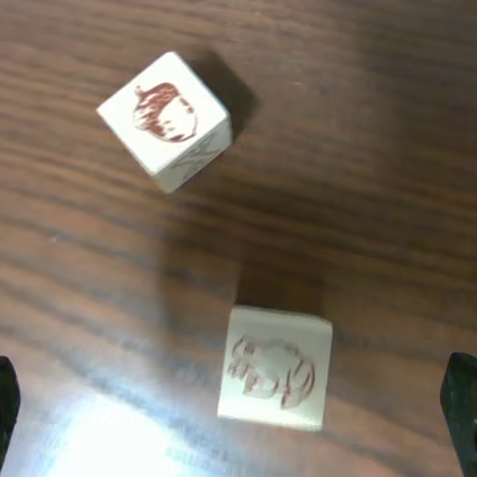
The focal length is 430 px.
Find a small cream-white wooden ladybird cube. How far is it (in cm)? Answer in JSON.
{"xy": [164, 114], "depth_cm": 13.4}
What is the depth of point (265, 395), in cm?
12.3
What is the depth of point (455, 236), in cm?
15.4
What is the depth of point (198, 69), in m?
0.166
